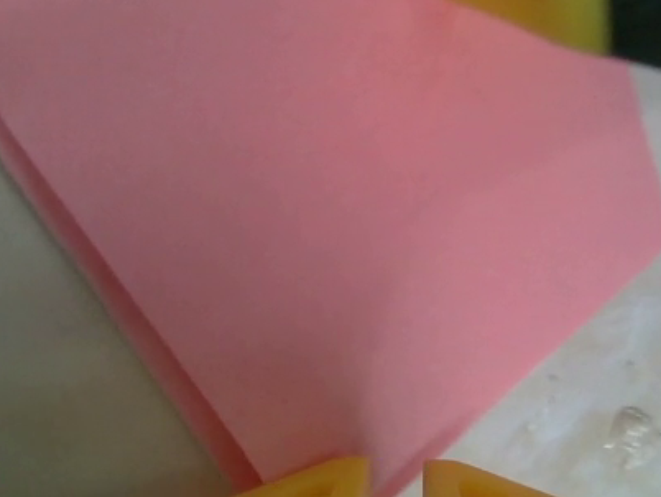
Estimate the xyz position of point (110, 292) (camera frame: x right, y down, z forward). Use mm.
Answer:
(-26, 5, 79)

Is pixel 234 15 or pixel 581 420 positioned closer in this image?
pixel 234 15

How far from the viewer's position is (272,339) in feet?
0.292

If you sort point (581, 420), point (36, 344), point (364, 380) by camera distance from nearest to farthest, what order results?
point (36, 344), point (364, 380), point (581, 420)

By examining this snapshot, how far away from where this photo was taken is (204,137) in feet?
0.264

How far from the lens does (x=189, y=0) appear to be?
7.7 cm

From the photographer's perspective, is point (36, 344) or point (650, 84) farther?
point (650, 84)

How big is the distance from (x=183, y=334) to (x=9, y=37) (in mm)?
38

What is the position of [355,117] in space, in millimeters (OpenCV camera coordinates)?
(4, -18, 89)

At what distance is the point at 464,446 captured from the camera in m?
0.109

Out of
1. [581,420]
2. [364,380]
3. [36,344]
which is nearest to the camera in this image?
[36,344]

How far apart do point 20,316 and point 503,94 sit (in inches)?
2.92

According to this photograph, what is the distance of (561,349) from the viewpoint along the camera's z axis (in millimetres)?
117

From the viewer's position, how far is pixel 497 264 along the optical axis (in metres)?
0.106

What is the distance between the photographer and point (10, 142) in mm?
71

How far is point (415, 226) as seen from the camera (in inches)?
3.82

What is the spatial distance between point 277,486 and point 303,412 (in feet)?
0.047

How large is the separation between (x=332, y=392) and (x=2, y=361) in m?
0.043

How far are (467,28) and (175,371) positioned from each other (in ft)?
0.210

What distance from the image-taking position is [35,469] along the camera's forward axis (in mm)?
78

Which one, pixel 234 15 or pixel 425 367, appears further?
pixel 425 367

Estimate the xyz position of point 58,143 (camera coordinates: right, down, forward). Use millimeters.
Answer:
(-29, -11, 73)
